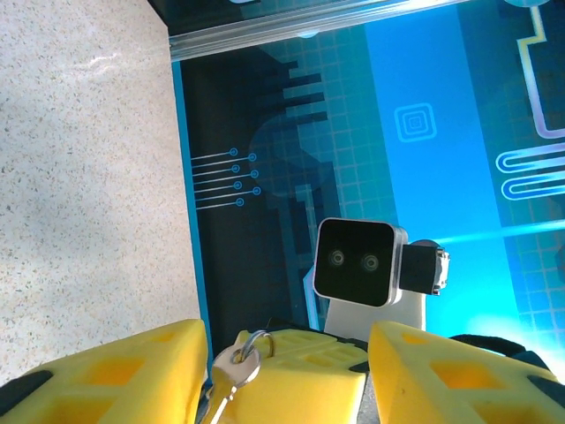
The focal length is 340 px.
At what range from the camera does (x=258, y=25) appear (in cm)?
73.1

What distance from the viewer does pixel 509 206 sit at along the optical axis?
0.659 meters

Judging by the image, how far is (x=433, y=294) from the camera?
161 mm

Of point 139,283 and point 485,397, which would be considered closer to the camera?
point 485,397

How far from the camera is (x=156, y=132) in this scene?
1.913 ft

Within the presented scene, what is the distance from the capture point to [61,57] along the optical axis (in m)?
0.371

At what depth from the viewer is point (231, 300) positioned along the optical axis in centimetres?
71.5

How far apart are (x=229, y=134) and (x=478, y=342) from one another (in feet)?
2.112

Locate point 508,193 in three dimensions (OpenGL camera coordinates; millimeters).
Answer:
(439, 34, -662)

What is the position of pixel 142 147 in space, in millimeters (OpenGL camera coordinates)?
(-215, 99, -525)

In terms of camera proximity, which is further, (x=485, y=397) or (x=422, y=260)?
(x=422, y=260)

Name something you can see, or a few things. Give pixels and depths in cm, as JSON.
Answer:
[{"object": "key", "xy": [235, 364], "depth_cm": 9.6}]

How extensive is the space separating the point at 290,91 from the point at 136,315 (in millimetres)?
537

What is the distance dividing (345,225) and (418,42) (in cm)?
69.7

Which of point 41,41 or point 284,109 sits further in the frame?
point 284,109

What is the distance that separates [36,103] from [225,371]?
354 mm

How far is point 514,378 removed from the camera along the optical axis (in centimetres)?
6.2

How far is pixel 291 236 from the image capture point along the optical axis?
2.339ft
